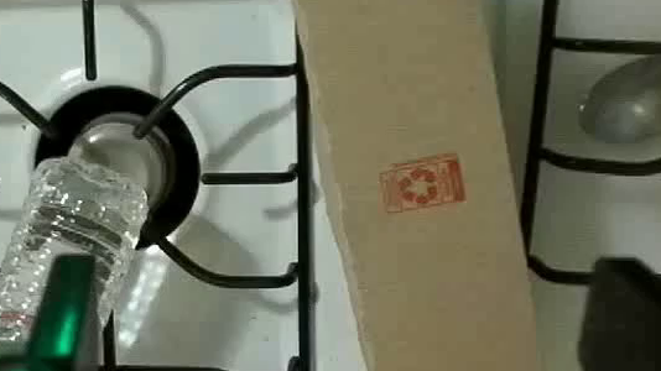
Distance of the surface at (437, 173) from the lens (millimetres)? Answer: around 402 mm
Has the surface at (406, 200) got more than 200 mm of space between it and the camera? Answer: yes
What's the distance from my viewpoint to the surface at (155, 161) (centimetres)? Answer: around 51 cm
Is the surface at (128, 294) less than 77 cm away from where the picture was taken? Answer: yes
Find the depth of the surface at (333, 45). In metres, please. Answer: around 0.39 m
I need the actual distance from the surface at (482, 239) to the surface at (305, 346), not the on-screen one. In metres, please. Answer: around 0.16 m
